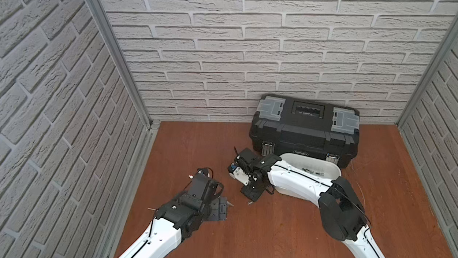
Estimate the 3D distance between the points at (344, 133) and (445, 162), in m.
0.389
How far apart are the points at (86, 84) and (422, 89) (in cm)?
122.4
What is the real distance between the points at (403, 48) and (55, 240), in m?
1.273
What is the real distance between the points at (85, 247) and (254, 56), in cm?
87.0
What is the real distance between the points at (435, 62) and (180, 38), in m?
0.945
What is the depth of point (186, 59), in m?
1.013
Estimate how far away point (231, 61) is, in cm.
101.9
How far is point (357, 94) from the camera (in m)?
1.142
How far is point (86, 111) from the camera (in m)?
0.824
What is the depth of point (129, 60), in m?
1.016
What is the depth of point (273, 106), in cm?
103.3
